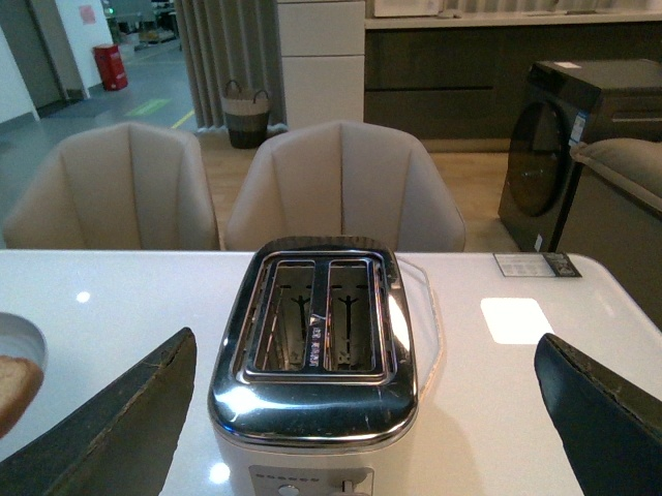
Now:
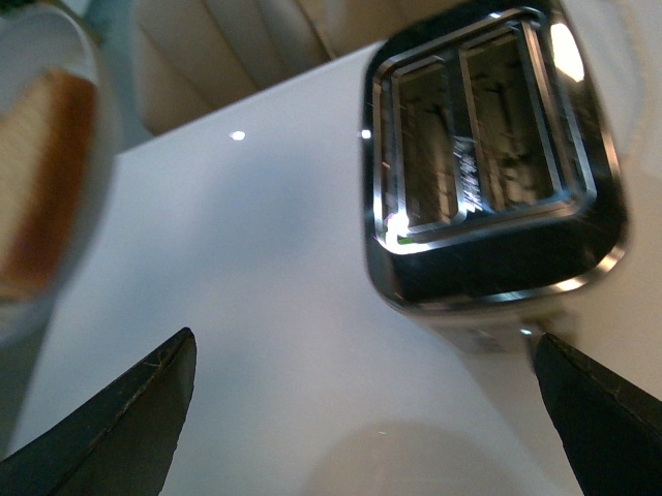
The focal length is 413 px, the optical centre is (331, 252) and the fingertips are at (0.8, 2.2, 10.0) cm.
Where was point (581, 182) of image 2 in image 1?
[391, 364]
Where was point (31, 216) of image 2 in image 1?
out of view
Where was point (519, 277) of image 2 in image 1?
[333, 424]
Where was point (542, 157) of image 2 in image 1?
[368, 347]
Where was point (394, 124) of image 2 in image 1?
[268, 293]
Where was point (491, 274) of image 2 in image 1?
[313, 417]
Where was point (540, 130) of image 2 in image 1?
[372, 326]
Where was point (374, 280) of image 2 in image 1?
[215, 403]
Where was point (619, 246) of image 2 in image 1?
[408, 420]
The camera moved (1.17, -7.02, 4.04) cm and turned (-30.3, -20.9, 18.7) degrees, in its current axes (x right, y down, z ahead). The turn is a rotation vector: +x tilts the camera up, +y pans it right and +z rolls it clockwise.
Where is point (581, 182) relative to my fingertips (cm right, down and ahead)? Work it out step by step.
Match in image 1: (391, 364)
Lens distortion: small
Corrected for the turn = (391, 364) rotated by (30.3, 20.9, -18.7) degrees = (565, 83)
Shift in y = 83 - 182 = -99 px
Pixels from centre = 83 - 252 = -169 px
Depth = (focal length · move down - pixels from centre · move ahead) / shift = (413 · (-7.02) - (-169) · 4.04) / (-99) = (-2899.26 - (-682.76)) / (-99) = -2216.5 / (-99) = 22.4 cm
Right of the camera ≈ 13.7 cm
Down from the camera ≈ -3.9 cm
Offset = (right, down, depth) - fingertips = (13.7, -3.9, 22.4) - (0.8, 2.2, 10.0) = (12.9, -6.1, 12.4) cm
Between the fingers? no
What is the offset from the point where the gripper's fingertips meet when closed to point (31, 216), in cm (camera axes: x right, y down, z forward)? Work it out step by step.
Match in image 1: out of view, so can't triangulate
Depth by eye ≈ 18.1 cm
Right of the camera ≈ -13.3 cm
Down from the camera ≈ -1.6 cm
Offset = (right, down, depth) - fingertips = (-13.3, -1.6, 18.1) - (0.8, 2.2, 10.0) = (-14.1, -3.8, 8.1) cm
Between the fingers? no
